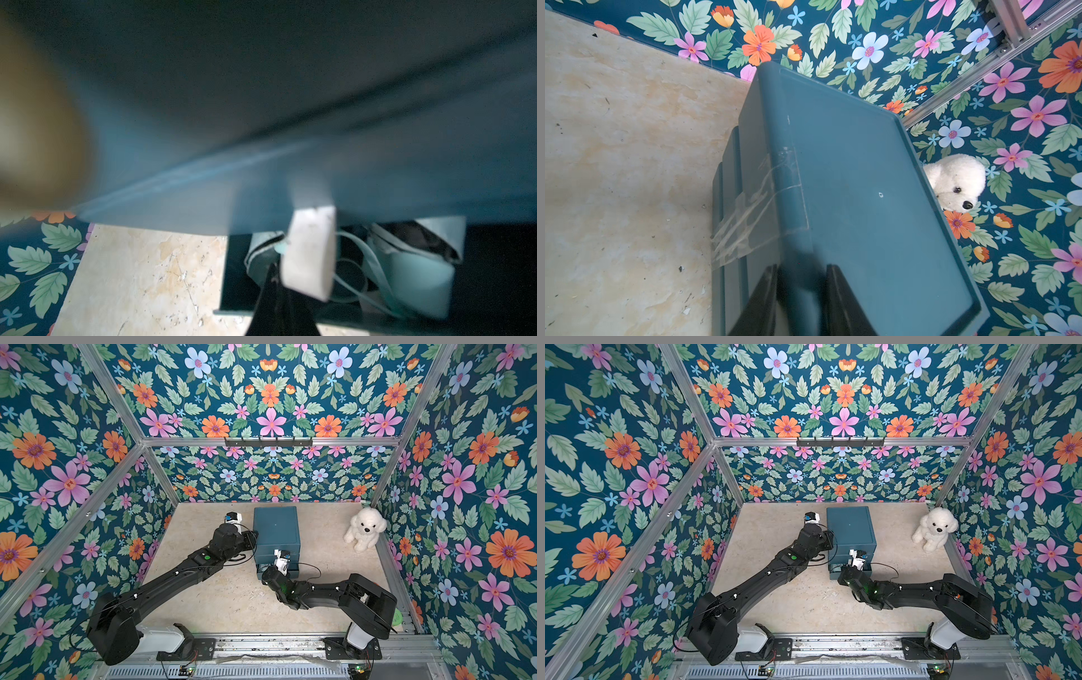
- Please estimate how far the surface at (123, 251) lies from the surface at (313, 312).
- 39.0 centimeters.
- camera to the surface at (85, 254) distance pls
- 42.8 centimeters.
- camera to the surface at (126, 266) distance pls
- 32.2 centimeters.
- Estimate the distance between the camera and the surface at (123, 251).
- 34.6 centimeters.
- In this image, is the surface at (177, 249) over 50 centimeters away from the camera? Write 1 for yes and 0 for no.
- 0
- Has the surface at (313, 312) got more than 5.2 centimeters of space between it and the camera? Write 1 for yes and 0 for no.
- 1
- The surface at (186, 323) and the surface at (85, 254): distance?
- 39.4 centimeters.
- Please estimate how far the surface at (177, 249) lies from the surface at (79, 314).
- 27.7 centimeters.
